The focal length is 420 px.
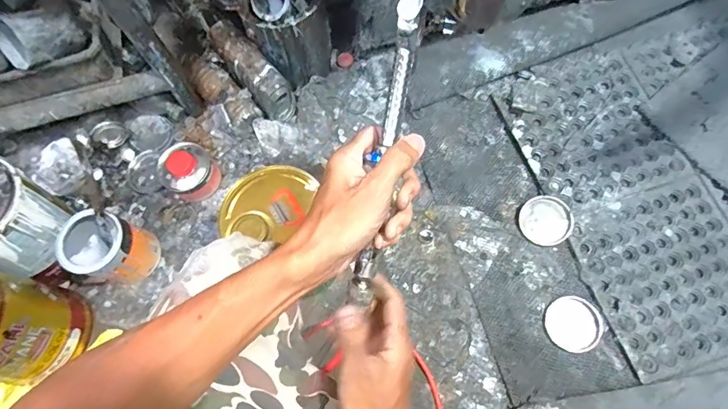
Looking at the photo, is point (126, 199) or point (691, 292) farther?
point (126, 199)

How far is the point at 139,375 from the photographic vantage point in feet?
0.964

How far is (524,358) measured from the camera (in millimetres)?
748

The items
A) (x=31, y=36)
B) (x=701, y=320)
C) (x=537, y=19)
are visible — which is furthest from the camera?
(x=537, y=19)

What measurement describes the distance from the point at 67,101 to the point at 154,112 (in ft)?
0.501

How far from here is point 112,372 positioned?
0.951ft

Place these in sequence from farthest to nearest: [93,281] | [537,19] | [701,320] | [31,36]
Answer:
[537,19]
[93,281]
[701,320]
[31,36]

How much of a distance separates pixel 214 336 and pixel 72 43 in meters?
0.671

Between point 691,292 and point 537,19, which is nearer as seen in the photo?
point 691,292

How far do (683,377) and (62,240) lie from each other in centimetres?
106.8

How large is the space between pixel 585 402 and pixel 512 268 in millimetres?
248

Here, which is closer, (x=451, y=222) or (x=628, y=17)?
(x=451, y=222)

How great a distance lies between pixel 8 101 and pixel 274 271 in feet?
2.574

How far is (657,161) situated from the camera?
2.813 ft

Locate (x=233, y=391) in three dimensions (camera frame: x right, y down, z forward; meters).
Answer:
(-0.111, 0.159, 0.359)

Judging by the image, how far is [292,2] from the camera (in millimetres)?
732

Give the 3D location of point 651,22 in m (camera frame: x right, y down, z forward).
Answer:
(0.662, -0.421, 0.975)

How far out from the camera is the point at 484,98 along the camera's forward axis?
3.047 feet

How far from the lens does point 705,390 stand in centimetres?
70.7

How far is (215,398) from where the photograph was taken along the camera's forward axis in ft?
1.167

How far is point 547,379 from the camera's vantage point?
0.733m

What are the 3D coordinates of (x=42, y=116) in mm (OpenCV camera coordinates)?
(-610, -166, 801)

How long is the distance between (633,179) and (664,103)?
0.632ft
